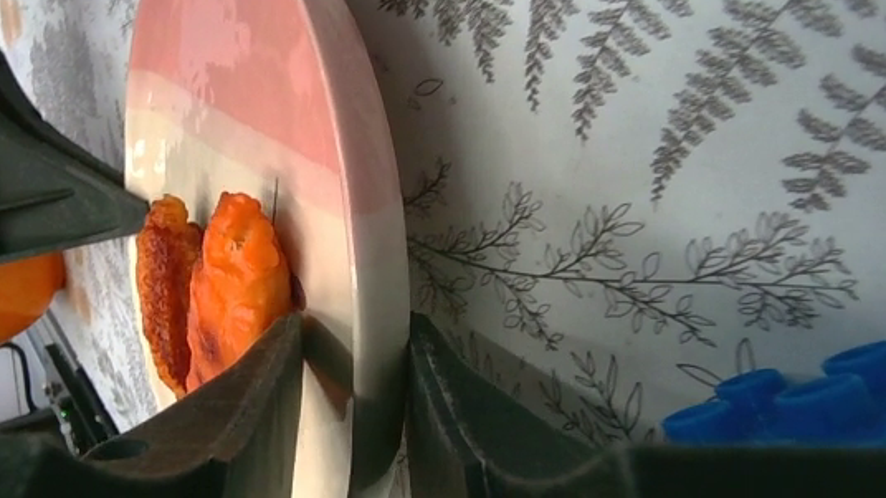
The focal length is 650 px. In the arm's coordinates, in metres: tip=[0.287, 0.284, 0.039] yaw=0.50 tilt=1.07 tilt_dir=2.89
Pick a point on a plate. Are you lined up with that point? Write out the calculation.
Plate: at (252, 91)
Spot straight below the gripper: (351, 327)
Error right in the picture: about -0.056 m
Error up in the picture: about 0.052 m
Picture right, in the arm's axes = (cos(yaw), sin(yaw)) = (cos(0.50), sin(0.50)) = (0.878, 0.479)
Picture up, in the arm's axes = (-sin(yaw), cos(yaw)) = (-0.479, 0.878)
Move = error right * picture right + error up * picture up = -0.056 * (0.878, 0.479) + 0.052 * (-0.479, 0.878) = (-0.074, 0.019) m
Target = tip + move = (0.287, 0.284) + (-0.074, 0.019) = (0.213, 0.303) m
Length of the move = sqrt((-0.074)^2 + 0.019^2) = 0.076 m
Lined up (within 0.02 m)? 0.076 >= 0.02, so no
